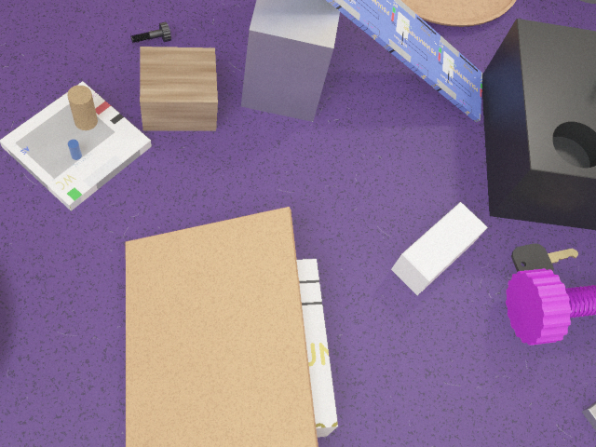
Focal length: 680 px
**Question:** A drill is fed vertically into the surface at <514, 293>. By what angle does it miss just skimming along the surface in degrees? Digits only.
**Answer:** 0

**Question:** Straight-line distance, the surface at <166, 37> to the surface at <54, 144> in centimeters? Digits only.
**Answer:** 12.1

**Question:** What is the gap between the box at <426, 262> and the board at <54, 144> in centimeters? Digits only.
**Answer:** 19.0

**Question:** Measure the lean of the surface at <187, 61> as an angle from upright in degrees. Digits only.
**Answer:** 90

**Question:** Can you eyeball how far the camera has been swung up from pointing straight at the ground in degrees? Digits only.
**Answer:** 27

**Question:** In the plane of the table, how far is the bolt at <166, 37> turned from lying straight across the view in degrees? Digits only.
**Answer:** 23

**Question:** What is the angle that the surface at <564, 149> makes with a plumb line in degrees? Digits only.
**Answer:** 90

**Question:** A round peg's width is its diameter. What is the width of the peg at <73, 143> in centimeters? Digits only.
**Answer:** 0.7

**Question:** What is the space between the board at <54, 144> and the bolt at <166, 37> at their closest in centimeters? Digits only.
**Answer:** 5.1

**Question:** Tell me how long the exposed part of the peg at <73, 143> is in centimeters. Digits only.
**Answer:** 1.5

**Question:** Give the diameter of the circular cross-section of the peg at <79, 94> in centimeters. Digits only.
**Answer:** 1.6

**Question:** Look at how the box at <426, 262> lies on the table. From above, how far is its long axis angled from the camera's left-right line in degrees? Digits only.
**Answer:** 43

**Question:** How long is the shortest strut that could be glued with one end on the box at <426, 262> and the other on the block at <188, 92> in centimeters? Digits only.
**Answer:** 16.1

